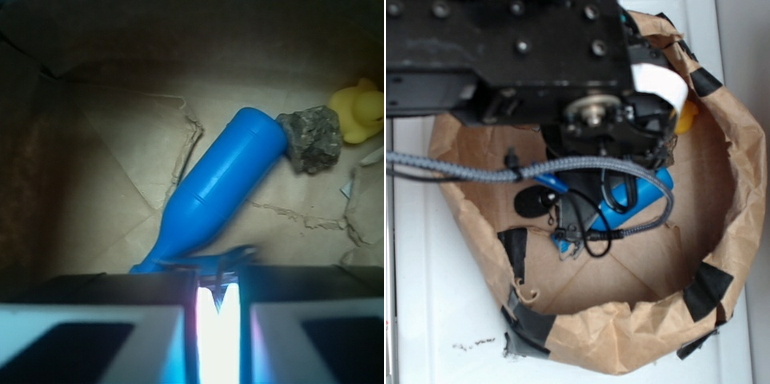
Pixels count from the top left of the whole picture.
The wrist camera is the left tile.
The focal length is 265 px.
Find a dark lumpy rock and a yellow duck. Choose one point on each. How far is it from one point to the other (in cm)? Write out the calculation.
Dark lumpy rock: pixel (315, 139), depth ≈ 13.2 cm
Yellow duck: pixel (362, 110), depth ≈ 13.1 cm
Difference across the image ≈ 3.0 cm
Depth difference = 13.2 - 13.1 = 0.1 cm
Total distance = sqrt(difference across the image^2 + depth difference^2) = sqrt(3.0^2 + 0.1^2) = 3.0 cm
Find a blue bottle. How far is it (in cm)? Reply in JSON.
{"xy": [221, 180], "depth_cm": 13.1}
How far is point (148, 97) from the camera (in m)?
0.161
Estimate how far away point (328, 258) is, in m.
0.151
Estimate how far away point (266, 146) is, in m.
0.132
